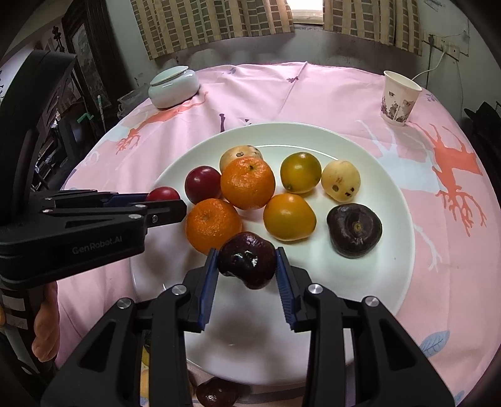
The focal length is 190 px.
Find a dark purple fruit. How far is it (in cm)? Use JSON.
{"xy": [247, 259], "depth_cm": 10.3}
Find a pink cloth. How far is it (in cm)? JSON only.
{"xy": [328, 90], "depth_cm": 32.6}
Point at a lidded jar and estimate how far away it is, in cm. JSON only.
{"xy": [173, 84], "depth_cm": 37.2}
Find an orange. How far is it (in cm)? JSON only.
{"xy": [212, 224], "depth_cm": 14.3}
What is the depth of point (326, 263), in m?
0.145
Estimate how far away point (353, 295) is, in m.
0.122
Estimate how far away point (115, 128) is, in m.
0.412
